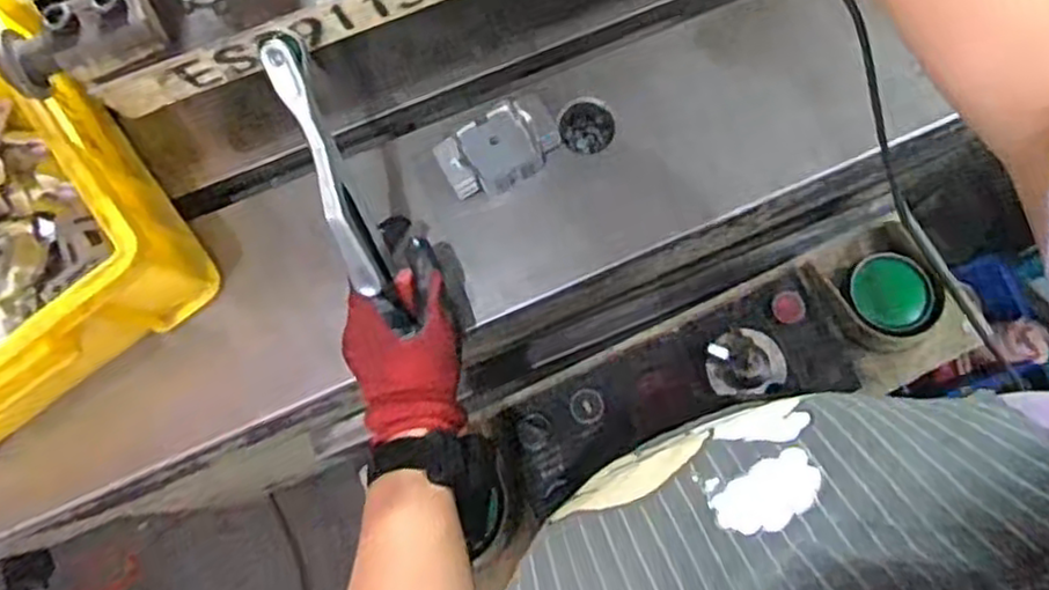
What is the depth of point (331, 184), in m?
0.479
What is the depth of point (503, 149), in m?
0.584
